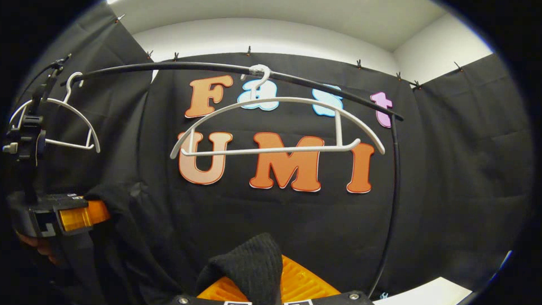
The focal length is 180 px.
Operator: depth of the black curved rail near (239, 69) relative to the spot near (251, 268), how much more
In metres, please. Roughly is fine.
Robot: 0.24
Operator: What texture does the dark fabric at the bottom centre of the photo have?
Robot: Ribbed
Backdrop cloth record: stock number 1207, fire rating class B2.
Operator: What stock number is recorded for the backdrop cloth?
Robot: 1207
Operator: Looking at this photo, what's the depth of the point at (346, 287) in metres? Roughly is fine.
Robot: 0.80
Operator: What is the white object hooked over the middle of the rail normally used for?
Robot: It is normally used for hanging up clothes.
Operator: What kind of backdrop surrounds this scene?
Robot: The scene is surrounded by black cloth hung in front of pale walls.
